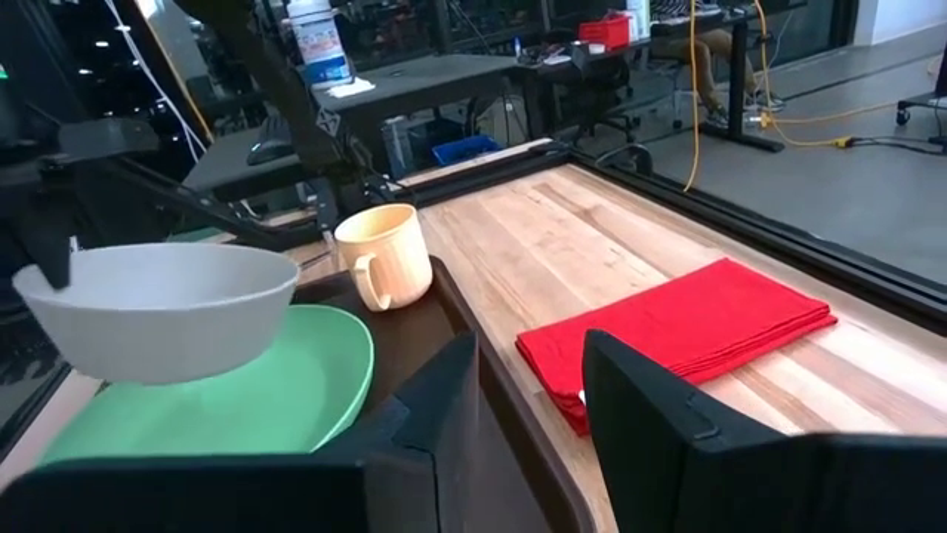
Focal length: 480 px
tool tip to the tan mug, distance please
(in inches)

14.6

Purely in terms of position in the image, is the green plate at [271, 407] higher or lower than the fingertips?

lower

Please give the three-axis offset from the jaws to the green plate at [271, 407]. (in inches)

left 7.5; down 7.8; forward 9.6

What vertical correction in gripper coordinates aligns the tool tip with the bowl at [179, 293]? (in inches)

down 4.0

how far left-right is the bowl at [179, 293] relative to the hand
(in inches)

left 10.2

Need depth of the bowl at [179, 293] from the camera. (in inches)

15.4

